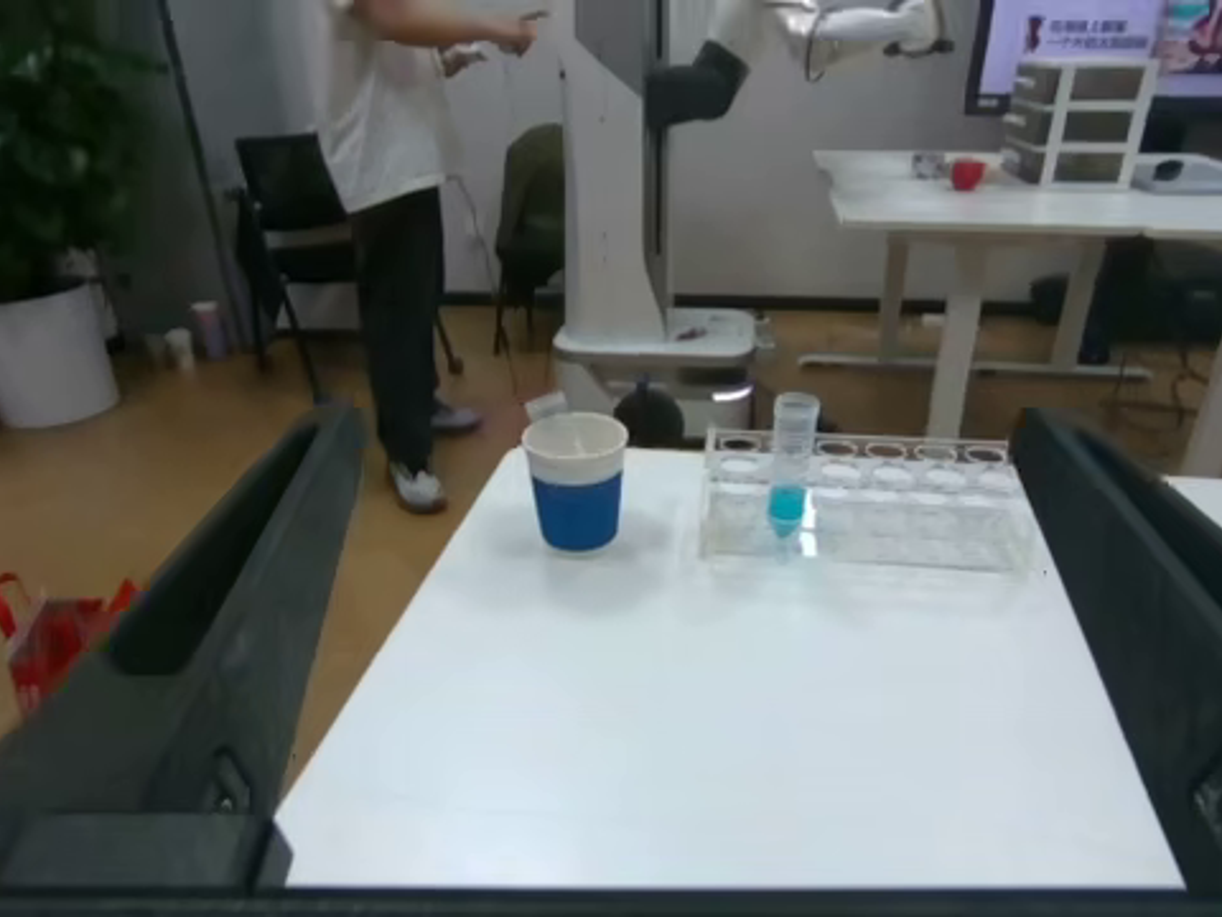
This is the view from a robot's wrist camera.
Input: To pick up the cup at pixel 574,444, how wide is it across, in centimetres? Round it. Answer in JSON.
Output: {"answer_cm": 6}
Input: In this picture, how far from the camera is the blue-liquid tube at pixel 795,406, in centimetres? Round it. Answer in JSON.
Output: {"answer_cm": 57}
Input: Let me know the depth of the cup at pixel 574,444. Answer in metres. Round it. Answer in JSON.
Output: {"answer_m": 0.63}
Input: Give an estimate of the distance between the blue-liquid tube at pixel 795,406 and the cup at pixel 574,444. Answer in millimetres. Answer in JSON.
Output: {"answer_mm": 168}
